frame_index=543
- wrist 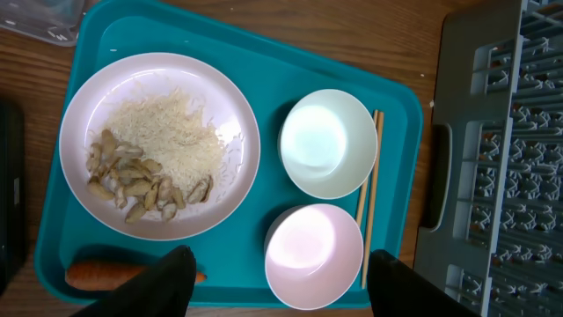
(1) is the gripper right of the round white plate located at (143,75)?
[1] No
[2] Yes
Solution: [2]
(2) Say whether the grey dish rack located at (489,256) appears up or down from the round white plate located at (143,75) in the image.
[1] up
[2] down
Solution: [2]
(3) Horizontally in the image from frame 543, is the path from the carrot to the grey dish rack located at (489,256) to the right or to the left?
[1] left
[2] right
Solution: [2]
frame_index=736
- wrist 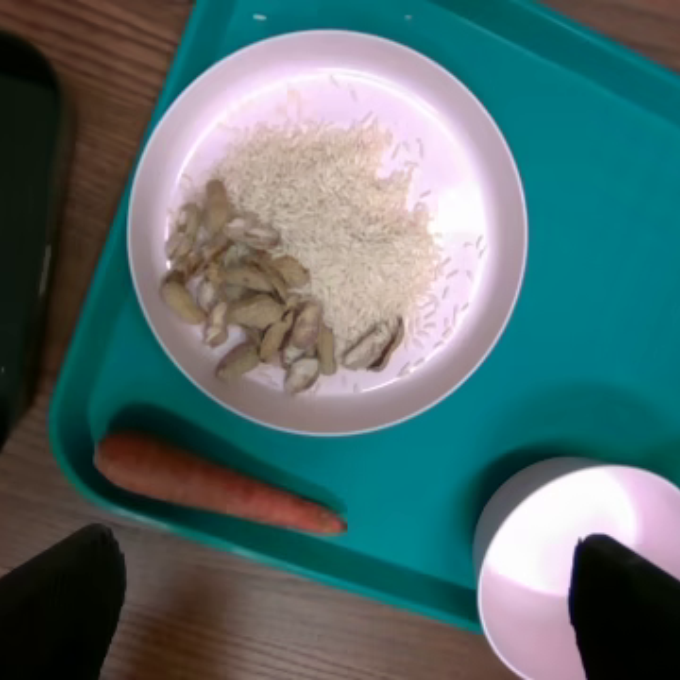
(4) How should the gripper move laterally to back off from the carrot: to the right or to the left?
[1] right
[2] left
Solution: [1]
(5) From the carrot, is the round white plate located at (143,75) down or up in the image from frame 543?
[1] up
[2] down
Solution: [1]
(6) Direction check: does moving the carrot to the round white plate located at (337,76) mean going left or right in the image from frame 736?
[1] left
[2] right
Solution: [2]
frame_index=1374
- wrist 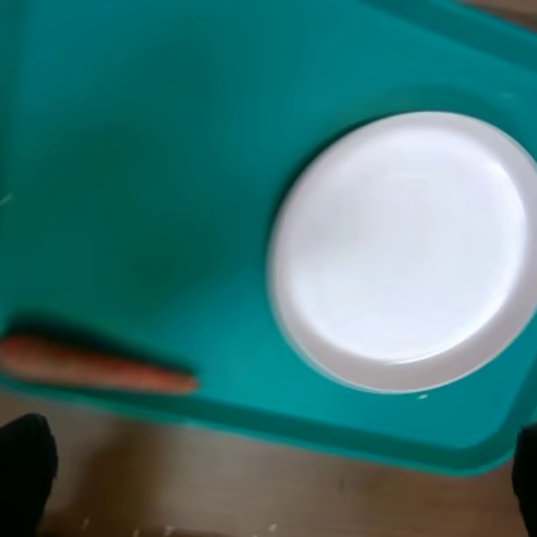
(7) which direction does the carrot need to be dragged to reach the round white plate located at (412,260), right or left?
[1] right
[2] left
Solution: [1]
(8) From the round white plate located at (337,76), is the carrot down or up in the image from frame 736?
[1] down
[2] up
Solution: [1]
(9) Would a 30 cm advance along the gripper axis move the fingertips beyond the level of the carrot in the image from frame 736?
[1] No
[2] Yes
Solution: [2]
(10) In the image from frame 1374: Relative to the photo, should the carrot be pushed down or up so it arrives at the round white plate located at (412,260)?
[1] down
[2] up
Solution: [2]
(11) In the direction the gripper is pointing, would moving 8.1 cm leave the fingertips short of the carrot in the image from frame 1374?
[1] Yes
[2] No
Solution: [1]
